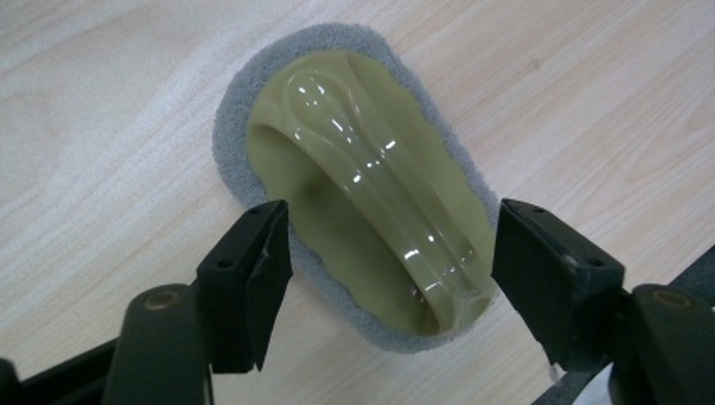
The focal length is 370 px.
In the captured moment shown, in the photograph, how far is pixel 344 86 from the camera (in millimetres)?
88

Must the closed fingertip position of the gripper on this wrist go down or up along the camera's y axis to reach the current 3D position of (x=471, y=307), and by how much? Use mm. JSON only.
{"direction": "down", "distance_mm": 22}

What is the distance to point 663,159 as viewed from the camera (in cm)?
19.3

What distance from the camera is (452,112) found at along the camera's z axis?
163 mm

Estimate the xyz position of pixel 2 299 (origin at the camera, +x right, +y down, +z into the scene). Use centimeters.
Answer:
(-13.4, 3.6, 13.7)

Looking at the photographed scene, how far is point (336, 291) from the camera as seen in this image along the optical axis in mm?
142

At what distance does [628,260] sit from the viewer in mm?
200

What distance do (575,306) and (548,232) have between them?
0.058 feet

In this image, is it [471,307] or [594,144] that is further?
[594,144]

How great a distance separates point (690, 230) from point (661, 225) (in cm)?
2.1

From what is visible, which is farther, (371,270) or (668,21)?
(668,21)

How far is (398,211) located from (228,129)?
6.9 centimetres

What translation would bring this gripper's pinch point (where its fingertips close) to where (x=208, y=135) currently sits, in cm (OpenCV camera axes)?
(-6.8, -3.4, 3.0)

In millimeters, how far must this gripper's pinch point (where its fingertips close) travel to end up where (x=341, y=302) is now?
47

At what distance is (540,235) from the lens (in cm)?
8.1

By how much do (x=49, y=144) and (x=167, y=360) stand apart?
12.3 cm

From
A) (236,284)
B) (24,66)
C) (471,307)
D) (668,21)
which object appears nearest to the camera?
(236,284)

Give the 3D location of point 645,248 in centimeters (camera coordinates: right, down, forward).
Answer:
(15.9, 2.6, 20.1)

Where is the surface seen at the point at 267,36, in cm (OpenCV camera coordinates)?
(-3.5, -6.5, 14.2)

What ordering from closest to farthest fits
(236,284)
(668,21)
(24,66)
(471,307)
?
(236,284)
(471,307)
(24,66)
(668,21)

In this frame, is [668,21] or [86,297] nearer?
[86,297]

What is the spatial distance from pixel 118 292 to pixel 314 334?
0.272ft

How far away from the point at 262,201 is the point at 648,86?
0.198 m

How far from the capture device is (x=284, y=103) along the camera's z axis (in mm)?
88

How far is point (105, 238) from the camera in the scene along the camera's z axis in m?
0.141

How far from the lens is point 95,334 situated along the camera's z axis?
147 mm

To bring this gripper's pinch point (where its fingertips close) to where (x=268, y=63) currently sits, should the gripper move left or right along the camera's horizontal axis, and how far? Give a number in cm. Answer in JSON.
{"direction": "left", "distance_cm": 3.8}
